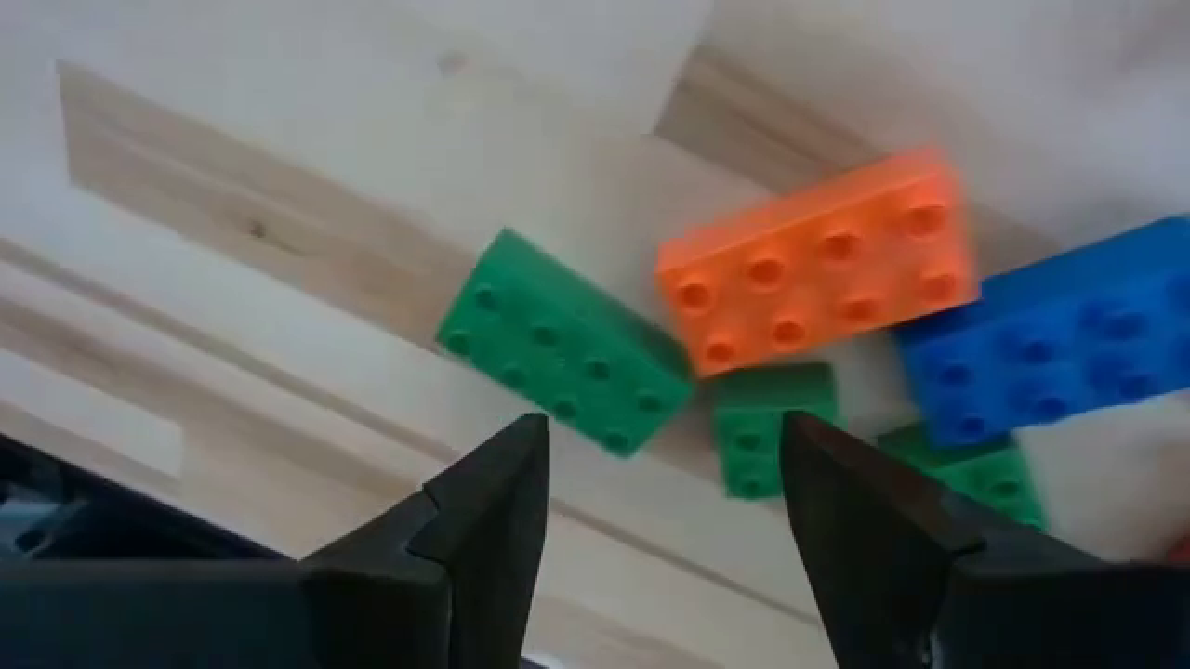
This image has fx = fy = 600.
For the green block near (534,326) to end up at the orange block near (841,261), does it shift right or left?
Right
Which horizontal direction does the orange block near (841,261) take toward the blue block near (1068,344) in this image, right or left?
Right
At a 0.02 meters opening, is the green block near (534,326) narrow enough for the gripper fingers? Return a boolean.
False
